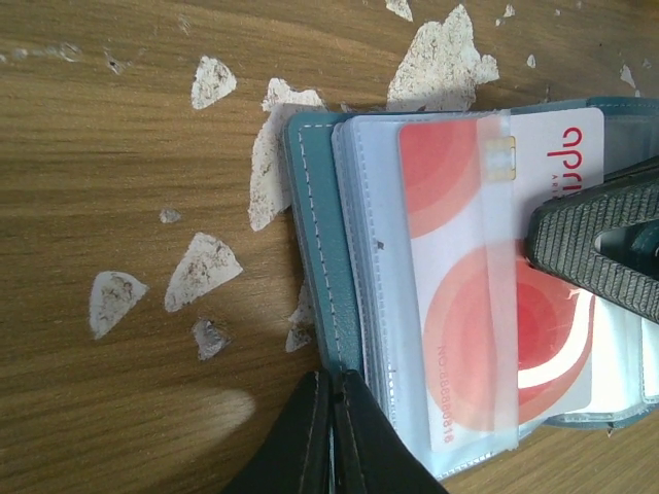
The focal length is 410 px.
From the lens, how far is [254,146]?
87 mm

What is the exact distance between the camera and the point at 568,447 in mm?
160

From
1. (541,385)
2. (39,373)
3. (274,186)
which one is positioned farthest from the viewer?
(541,385)

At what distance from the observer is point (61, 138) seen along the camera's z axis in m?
0.070

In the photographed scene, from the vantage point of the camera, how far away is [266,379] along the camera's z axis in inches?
3.60

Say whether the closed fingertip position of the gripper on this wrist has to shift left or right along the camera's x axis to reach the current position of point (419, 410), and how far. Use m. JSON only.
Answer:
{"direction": "right", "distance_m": 0.022}

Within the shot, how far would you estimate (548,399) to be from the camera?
0.385 ft

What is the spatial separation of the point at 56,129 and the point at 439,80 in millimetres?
95

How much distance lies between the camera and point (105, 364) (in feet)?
0.245

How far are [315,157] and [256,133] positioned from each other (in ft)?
0.045

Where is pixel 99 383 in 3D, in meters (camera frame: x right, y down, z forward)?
(-0.042, 0.025, 0.074)

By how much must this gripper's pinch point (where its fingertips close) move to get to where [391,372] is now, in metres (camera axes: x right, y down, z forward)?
(0.014, -0.006, 0.000)

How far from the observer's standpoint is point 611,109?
11.4 cm

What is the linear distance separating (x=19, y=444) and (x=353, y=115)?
91mm

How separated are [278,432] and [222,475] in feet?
0.111

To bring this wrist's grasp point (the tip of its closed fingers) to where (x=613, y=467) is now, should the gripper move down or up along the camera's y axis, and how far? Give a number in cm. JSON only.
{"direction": "down", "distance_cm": 6.3}

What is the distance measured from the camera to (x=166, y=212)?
0.079m

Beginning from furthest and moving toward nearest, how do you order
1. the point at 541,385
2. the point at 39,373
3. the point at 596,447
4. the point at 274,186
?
the point at 596,447, the point at 541,385, the point at 274,186, the point at 39,373

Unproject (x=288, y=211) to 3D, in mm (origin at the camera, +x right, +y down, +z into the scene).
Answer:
(-9, -9, 92)

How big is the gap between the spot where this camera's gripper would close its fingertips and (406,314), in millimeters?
26

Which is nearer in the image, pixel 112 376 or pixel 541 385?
pixel 112 376

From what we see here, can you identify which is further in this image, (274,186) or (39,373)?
(274,186)

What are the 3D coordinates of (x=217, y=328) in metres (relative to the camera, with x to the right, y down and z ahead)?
(-0.023, 0.016, 0.085)

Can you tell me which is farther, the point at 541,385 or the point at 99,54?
the point at 541,385

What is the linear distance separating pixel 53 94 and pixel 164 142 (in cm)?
1.9

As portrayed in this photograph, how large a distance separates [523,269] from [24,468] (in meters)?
0.117

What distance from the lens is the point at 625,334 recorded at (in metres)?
0.122
